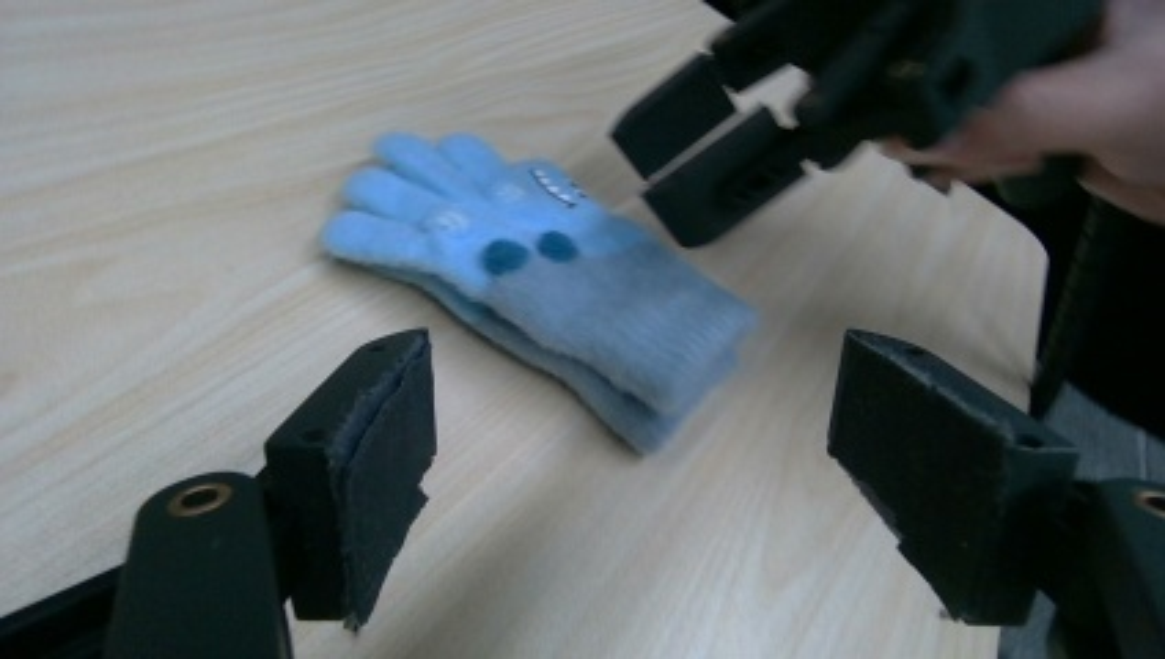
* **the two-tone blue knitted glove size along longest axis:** 132 millimeters
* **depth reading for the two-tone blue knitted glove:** 182 millimeters
